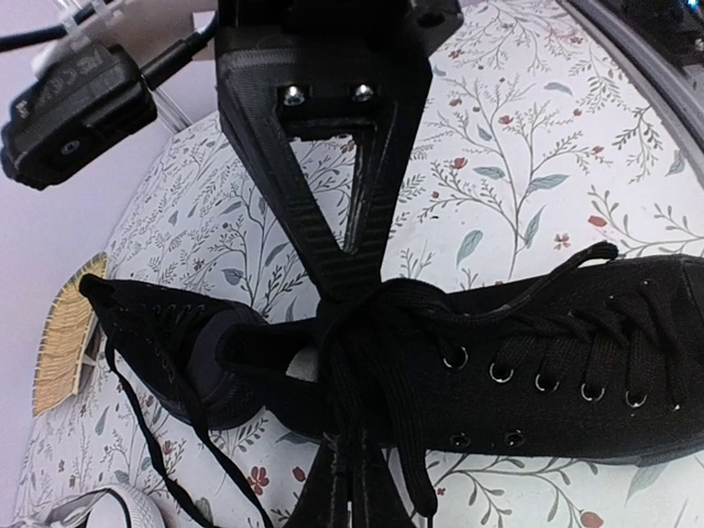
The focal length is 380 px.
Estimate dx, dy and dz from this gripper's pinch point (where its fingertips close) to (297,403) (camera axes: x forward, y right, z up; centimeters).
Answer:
(4.9, -2.1, -0.6)

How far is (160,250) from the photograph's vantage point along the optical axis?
406 mm

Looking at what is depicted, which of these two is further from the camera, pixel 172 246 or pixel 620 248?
pixel 172 246

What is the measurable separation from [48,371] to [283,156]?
472 mm

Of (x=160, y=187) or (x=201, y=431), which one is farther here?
(x=160, y=187)

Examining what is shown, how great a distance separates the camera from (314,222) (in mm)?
112

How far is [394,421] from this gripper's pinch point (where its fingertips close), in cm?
2.2

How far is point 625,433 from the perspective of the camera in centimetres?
9.1

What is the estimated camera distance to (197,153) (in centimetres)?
52.8

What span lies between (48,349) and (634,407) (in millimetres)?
580

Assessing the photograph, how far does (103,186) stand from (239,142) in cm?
57.8

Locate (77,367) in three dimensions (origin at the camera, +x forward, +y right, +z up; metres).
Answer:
(0.298, -0.272, -0.110)

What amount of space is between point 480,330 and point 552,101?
0.22 m

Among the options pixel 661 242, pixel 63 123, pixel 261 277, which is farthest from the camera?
pixel 261 277

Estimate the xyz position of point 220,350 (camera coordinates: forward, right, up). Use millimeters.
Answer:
(151, -55, -39)

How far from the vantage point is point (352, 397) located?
119 millimetres

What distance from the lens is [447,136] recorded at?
27.7cm

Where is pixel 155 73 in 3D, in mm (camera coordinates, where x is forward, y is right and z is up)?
(100, -62, 60)

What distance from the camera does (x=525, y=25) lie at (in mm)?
326

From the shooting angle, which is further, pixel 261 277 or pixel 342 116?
pixel 261 277

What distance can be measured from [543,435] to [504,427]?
14 millimetres

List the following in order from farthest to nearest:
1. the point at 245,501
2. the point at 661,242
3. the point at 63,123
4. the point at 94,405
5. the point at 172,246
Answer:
the point at 172,246, the point at 94,405, the point at 245,501, the point at 661,242, the point at 63,123

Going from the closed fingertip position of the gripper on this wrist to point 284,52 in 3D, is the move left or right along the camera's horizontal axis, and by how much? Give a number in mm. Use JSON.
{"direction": "left", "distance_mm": 19}

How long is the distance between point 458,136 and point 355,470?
25.6cm

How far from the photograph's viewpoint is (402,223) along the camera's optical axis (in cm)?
24.8

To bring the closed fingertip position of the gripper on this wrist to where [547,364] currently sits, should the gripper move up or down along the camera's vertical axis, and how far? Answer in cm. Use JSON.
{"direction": "up", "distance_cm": 1.7}

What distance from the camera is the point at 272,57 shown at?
94mm
